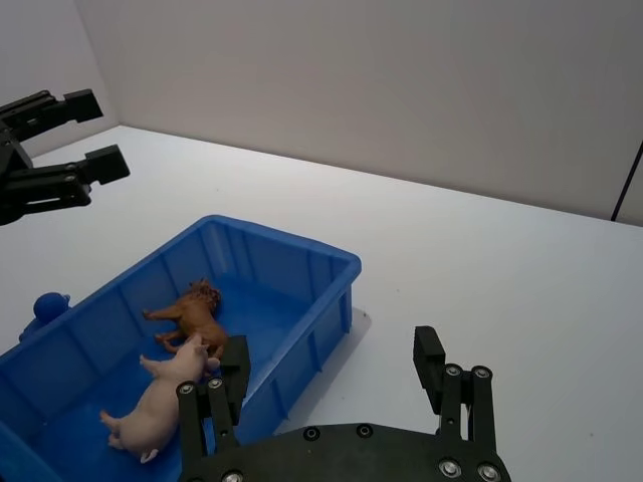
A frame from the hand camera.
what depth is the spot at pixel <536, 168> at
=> approx. 47.3 centimetres
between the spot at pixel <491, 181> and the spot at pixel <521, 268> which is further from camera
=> the spot at pixel <491, 181>
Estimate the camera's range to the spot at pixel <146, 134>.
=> approx. 82.5 centimetres
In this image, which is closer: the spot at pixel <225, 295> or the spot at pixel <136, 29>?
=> the spot at pixel <225, 295>
